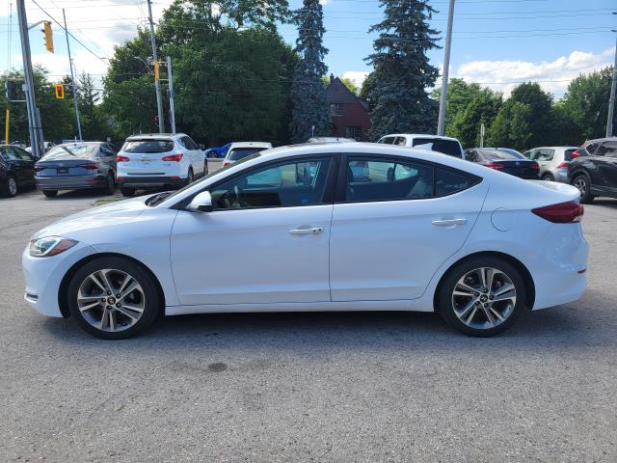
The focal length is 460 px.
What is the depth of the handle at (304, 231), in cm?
322.7
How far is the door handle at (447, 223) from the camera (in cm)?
327.1
